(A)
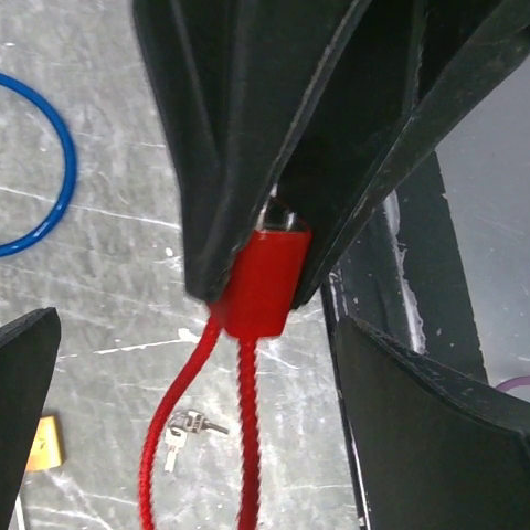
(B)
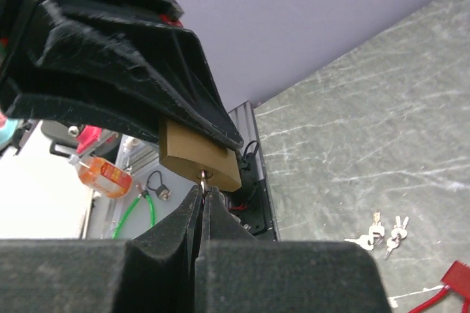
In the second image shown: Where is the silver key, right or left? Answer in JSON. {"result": "right"}
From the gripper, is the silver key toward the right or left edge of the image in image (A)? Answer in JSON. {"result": "left"}
